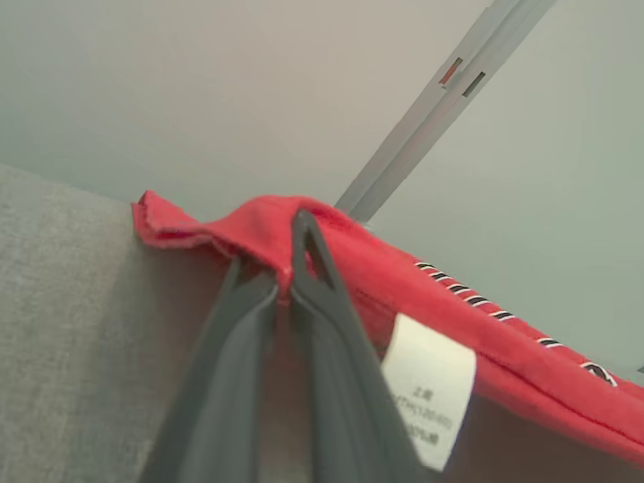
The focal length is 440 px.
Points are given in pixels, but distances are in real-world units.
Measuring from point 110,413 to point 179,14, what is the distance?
38.7 cm

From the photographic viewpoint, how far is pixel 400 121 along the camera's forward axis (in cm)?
55.5

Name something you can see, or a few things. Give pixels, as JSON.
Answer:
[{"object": "white care label", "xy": [426, 389]}]

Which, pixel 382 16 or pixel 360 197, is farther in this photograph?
pixel 360 197

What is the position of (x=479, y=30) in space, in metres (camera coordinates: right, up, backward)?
(0.177, 0.237, -0.493)

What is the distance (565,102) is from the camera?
1.893ft

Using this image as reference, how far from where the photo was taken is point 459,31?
487 millimetres

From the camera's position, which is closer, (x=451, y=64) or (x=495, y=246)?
(x=451, y=64)

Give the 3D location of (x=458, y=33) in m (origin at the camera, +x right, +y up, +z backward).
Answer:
(0.152, 0.231, -0.488)

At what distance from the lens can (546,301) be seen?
851 millimetres

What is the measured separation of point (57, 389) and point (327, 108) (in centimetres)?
44.4

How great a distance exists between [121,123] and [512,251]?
618mm

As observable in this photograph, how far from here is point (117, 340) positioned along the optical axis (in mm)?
155

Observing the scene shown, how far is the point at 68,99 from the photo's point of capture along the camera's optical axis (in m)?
0.432

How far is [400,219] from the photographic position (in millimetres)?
662

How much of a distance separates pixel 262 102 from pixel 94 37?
0.188 metres

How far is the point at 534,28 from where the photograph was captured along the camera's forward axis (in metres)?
0.506

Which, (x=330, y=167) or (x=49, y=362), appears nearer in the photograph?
(x=49, y=362)
